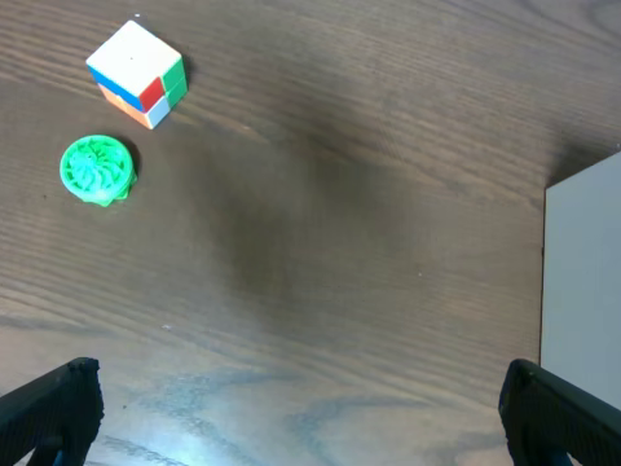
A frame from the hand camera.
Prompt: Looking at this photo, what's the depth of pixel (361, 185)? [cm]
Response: 36.7 centimetres

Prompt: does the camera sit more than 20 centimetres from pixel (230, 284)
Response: Yes

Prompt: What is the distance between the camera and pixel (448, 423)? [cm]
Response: 32.8 centimetres

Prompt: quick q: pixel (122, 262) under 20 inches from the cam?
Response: Yes

